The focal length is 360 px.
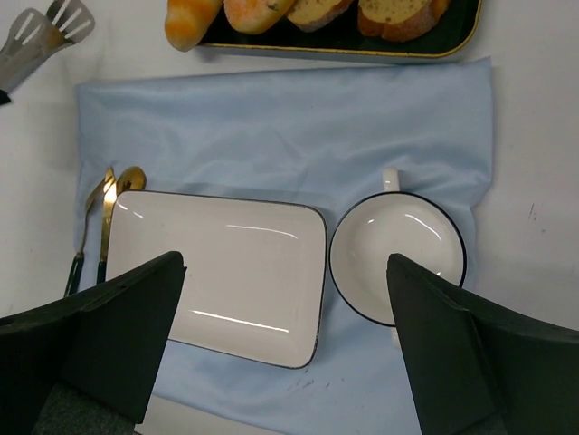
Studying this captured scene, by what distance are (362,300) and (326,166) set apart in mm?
130

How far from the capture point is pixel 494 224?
304 millimetres

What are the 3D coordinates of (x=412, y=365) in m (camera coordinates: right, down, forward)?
(0.037, 0.049, 0.114)

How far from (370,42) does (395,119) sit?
0.082m

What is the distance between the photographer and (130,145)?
1.384 ft

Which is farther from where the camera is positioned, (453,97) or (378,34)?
(378,34)

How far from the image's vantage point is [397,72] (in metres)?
0.316

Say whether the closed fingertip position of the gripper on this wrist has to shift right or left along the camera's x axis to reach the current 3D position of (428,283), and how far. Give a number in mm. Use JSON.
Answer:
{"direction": "right", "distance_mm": 45}

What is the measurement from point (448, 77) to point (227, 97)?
0.217 metres

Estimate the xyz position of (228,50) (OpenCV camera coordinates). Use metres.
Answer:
(-0.075, -0.179, 0.385)

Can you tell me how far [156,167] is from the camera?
1.351 feet

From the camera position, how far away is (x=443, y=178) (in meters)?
0.308

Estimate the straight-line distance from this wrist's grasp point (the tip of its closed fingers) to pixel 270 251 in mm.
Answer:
201

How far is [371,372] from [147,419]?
0.274 m

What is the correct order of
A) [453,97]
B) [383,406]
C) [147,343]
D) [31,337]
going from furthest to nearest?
1. [383,406]
2. [453,97]
3. [147,343]
4. [31,337]

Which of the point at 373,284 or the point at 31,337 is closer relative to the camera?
the point at 31,337

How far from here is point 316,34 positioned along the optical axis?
34.9 cm

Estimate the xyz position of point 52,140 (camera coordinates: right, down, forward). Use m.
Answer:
(-0.328, -0.099, 0.468)

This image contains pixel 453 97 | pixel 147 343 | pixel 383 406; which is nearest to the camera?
pixel 147 343

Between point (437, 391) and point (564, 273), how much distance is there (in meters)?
0.265

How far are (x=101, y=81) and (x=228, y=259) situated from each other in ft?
0.944

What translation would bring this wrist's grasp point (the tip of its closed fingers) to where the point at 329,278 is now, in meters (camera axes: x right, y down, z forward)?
(0.036, 0.040, 0.184)

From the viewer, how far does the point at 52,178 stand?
467mm

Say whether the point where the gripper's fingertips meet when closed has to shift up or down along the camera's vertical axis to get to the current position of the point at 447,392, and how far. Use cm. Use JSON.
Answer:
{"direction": "down", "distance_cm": 2.5}

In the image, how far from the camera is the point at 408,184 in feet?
1.038

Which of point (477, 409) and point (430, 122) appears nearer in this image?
point (477, 409)

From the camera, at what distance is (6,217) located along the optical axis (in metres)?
0.493
